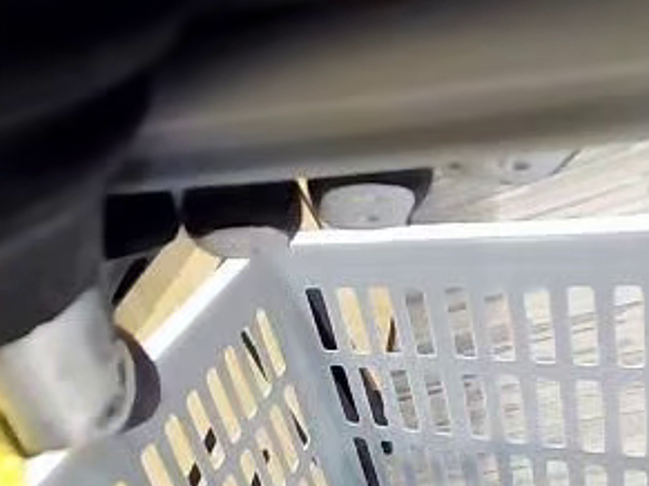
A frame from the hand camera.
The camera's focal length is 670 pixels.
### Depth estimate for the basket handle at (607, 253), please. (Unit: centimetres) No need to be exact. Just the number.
23

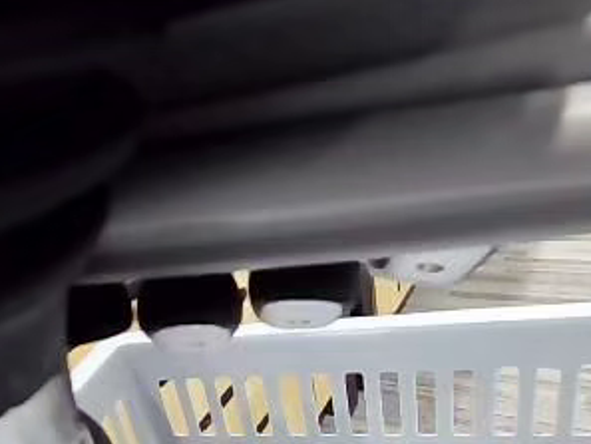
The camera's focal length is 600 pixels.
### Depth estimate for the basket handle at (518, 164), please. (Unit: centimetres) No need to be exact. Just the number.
6

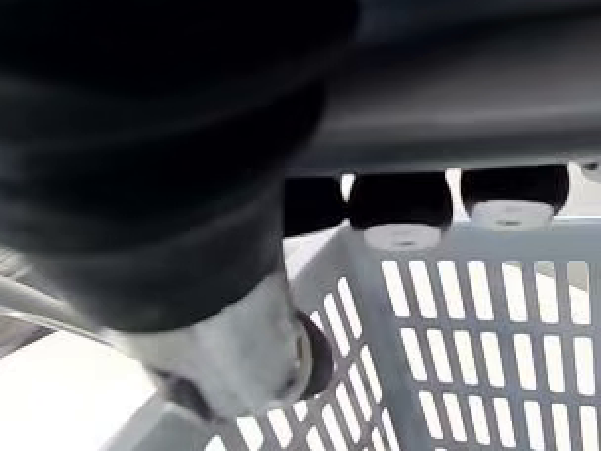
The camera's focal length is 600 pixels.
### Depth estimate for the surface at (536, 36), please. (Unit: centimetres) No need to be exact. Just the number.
6

